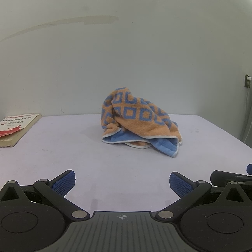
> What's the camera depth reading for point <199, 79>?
26.4 inches
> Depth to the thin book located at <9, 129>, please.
15.1 inches
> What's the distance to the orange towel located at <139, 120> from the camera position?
15.2 inches
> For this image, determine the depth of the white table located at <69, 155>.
13.2 inches
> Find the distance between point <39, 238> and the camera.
1.4 inches
